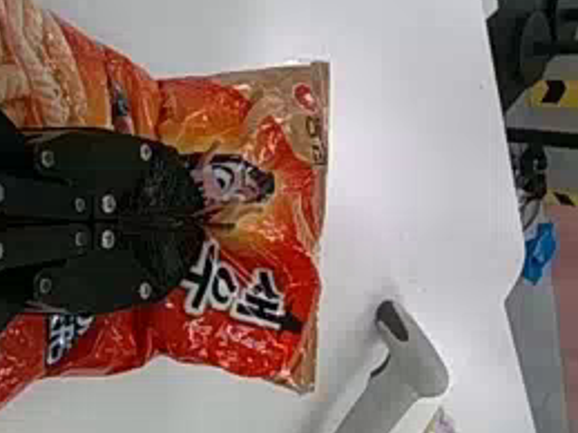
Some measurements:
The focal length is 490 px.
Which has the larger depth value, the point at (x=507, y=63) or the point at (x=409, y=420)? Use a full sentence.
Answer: Comparing how far the point at (x=507, y=63) and the point at (x=409, y=420) are from the camera, the farther is the point at (x=507, y=63).
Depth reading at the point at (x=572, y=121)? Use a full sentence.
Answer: Seen from the camera, the point at (x=572, y=121) lies at a depth of 212.4 cm.
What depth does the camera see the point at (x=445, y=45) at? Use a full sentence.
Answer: Seen from the camera, the point at (x=445, y=45) lies at a depth of 44.7 cm.
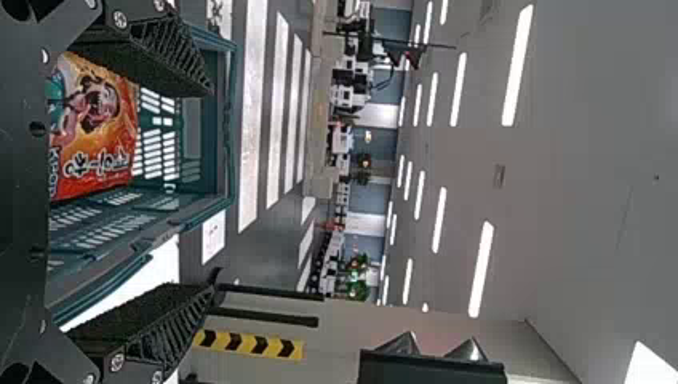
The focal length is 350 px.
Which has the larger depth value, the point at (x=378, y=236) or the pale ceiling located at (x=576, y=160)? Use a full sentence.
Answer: Comparing how far the point at (x=378, y=236) and the pale ceiling located at (x=576, y=160) are from the camera, the farther is the point at (x=378, y=236).
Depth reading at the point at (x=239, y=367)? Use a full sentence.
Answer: Seen from the camera, the point at (x=239, y=367) lies at a depth of 246.2 cm.
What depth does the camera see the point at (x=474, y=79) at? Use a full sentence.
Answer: Seen from the camera, the point at (x=474, y=79) lies at a depth of 537.4 cm.
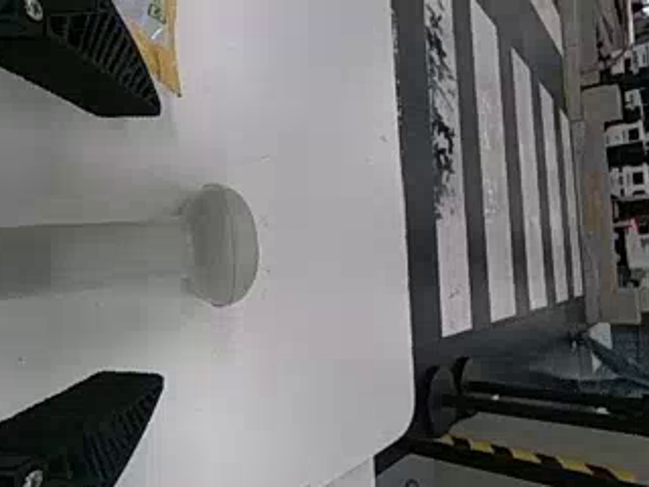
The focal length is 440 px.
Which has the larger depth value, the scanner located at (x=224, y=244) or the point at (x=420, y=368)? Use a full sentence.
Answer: Comparing how far the scanner located at (x=224, y=244) and the point at (x=420, y=368) are from the camera, the farther is the point at (x=420, y=368).
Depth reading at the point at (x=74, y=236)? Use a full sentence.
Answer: Seen from the camera, the point at (x=74, y=236) lies at a depth of 18.5 cm.
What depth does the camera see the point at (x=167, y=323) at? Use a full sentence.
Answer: Seen from the camera, the point at (x=167, y=323) lies at a depth of 26.9 cm.
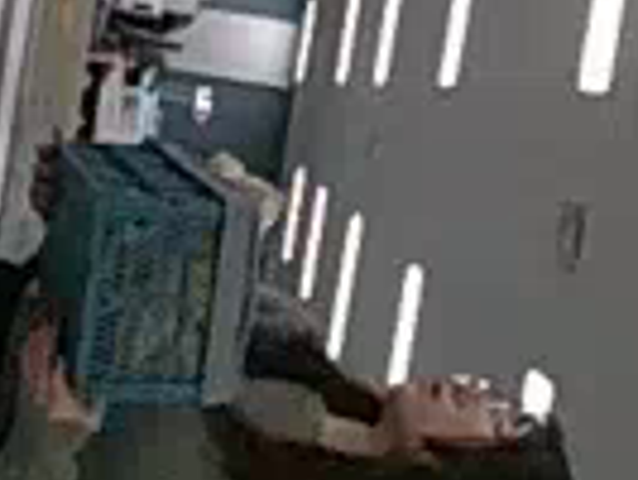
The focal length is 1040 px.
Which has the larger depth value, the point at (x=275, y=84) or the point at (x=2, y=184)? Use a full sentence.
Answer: Comparing how far the point at (x=275, y=84) and the point at (x=2, y=184) are from the camera, the farther is the point at (x=275, y=84).
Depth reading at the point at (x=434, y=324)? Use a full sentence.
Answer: Seen from the camera, the point at (x=434, y=324) lies at a depth of 633.0 cm.
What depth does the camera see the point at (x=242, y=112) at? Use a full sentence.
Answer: Seen from the camera, the point at (x=242, y=112) lies at a depth of 1350.8 cm.
